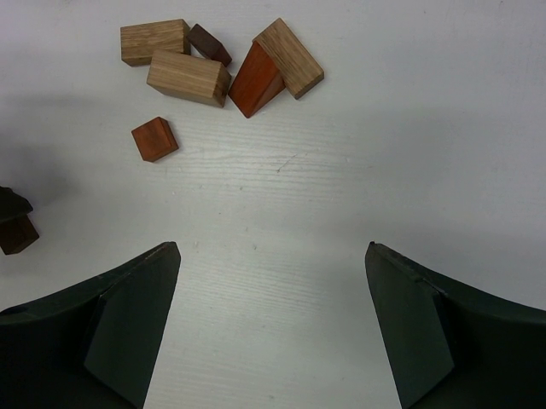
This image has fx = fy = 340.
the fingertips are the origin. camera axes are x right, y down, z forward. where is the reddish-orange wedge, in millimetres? (-12, -116, 114)
